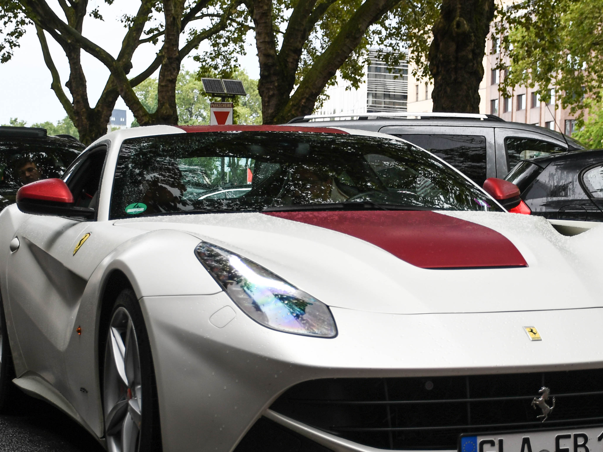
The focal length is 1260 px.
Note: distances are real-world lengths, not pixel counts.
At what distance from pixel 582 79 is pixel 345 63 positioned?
279 inches

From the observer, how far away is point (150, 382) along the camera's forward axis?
13.0ft

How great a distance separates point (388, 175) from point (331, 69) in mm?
17362

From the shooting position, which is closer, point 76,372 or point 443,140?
point 76,372

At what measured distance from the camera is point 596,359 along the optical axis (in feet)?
12.0

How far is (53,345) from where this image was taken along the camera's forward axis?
5.09 meters

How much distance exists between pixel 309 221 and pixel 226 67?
3393cm

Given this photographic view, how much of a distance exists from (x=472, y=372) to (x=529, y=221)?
4.65 ft

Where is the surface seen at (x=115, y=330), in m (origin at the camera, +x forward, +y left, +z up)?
(4.29, 0.63, -0.35)

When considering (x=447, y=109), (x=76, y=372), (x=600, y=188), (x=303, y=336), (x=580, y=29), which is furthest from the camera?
(x=580, y=29)

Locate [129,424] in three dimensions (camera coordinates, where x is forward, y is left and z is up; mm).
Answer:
(4181, 569, -658)

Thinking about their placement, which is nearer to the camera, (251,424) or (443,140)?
(251,424)

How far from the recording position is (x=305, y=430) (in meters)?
3.63

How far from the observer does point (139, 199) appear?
497 cm

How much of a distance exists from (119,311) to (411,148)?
1.91 metres

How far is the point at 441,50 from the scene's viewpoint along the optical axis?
60.6 ft

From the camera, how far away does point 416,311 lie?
3743 mm

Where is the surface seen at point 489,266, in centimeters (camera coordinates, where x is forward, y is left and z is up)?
(405, -61, -13)

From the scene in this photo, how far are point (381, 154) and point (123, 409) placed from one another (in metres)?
1.79

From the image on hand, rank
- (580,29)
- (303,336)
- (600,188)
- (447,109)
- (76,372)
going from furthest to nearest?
1. (580,29)
2. (447,109)
3. (600,188)
4. (76,372)
5. (303,336)

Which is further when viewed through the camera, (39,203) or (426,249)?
(39,203)

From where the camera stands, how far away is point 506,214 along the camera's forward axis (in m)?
5.01

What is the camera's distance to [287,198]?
16.3 feet
